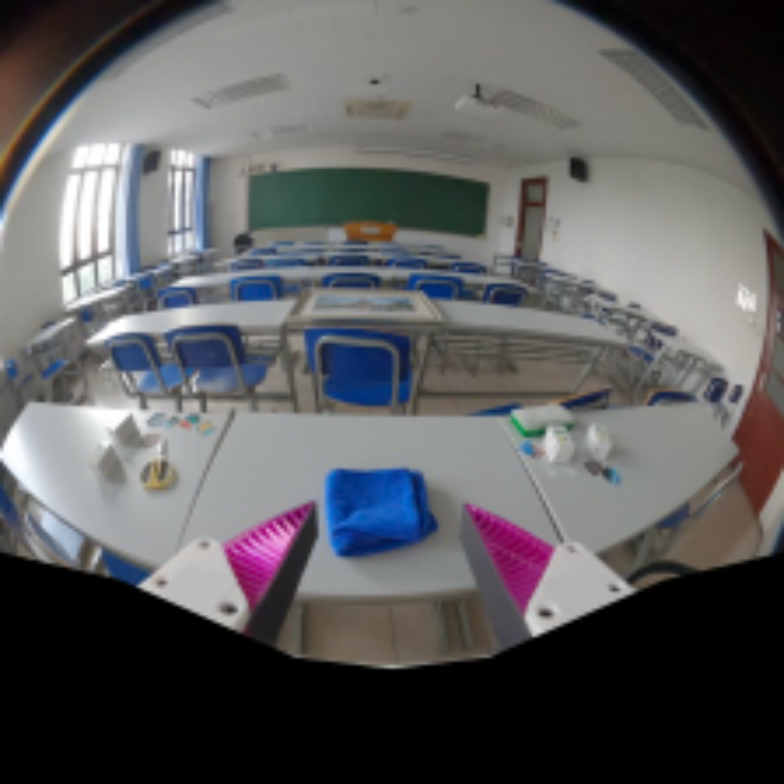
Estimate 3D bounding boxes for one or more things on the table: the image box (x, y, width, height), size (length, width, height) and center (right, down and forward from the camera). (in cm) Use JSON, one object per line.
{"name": "blue towel", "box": [326, 469, 112, 87], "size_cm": [15.1, 14.1, 5.2], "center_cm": [-2.2, 17.1, 43.0]}

